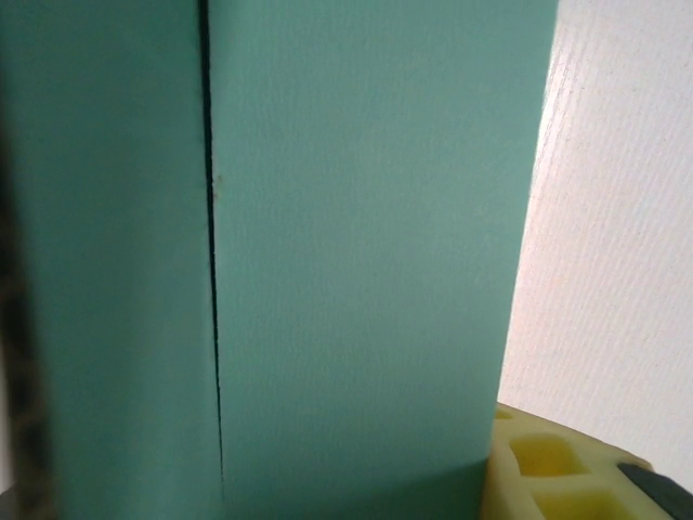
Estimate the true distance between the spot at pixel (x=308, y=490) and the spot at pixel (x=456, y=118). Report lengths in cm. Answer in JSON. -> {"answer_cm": 5.6}
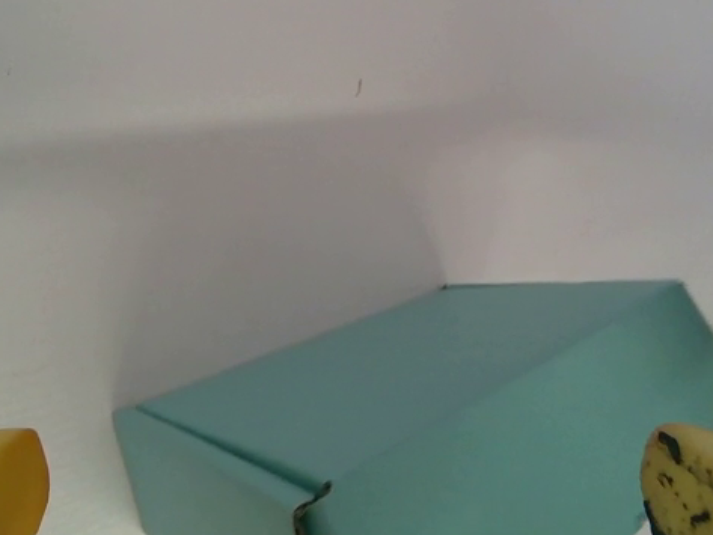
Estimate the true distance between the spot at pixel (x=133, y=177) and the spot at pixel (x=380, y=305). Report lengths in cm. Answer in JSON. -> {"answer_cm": 11.0}
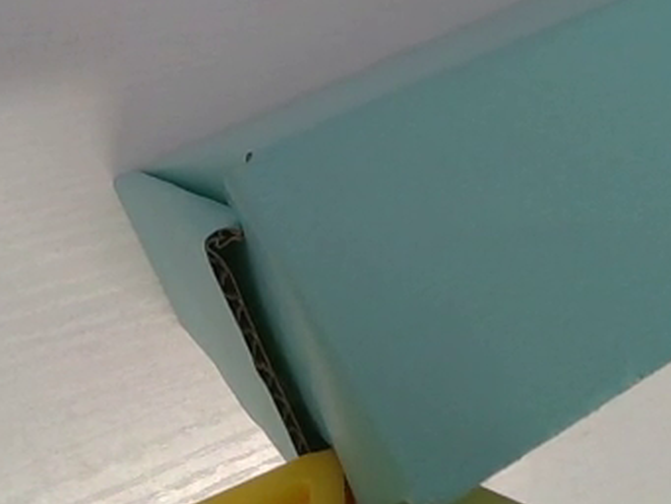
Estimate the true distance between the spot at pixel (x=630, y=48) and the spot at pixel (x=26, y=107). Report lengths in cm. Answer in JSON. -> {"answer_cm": 12.8}
